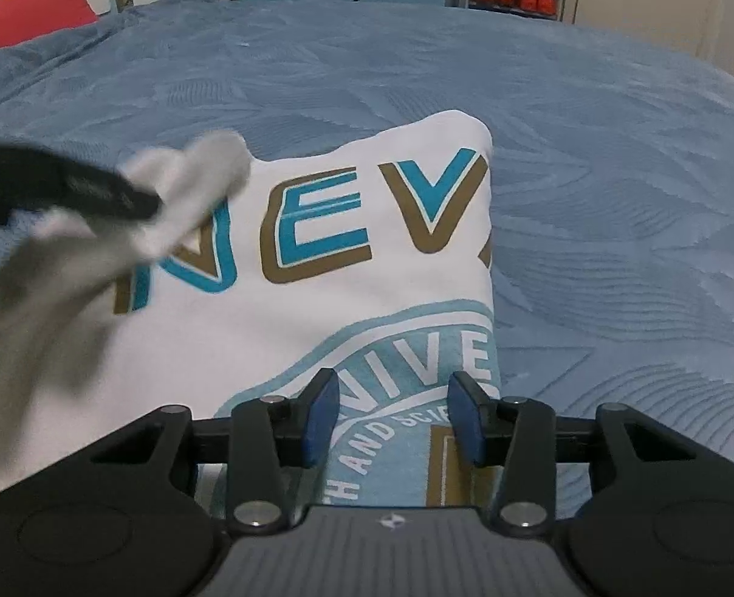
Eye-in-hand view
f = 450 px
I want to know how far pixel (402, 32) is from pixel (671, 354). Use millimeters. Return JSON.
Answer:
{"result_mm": 729}
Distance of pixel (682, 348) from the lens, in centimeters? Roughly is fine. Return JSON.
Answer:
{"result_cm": 20}
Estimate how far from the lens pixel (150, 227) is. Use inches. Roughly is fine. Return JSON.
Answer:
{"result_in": 8}
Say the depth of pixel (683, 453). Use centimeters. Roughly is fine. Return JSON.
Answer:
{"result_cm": 7}
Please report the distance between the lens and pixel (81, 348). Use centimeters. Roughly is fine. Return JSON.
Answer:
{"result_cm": 16}
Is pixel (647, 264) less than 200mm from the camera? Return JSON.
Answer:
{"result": false}
